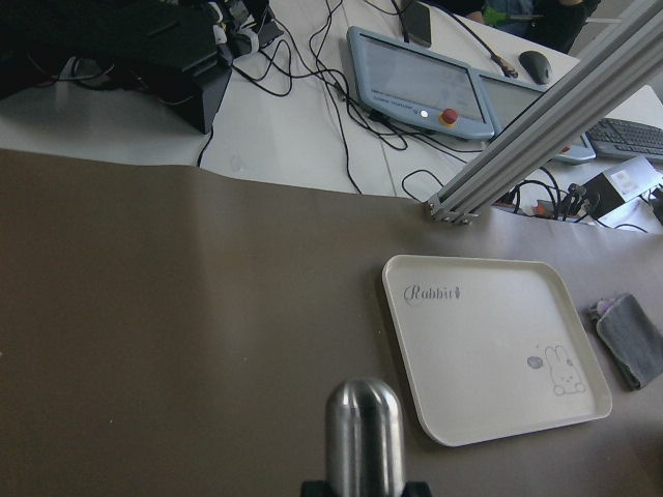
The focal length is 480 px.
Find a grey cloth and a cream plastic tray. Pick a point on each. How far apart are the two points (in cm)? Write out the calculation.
Grey cloth: pixel (625, 328), depth ≈ 70.8 cm
Cream plastic tray: pixel (500, 359), depth ≈ 58.3 cm
Difference across the image ≈ 22.9 cm
Depth difference = 70.8 - 58.3 = 12.5 cm
Total distance = √(difference across the image² + depth difference²) = √(22.9² + 12.5²) = 26.1 cm
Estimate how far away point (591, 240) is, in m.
0.79
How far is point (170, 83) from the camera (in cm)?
59.7
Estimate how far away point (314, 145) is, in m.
0.77
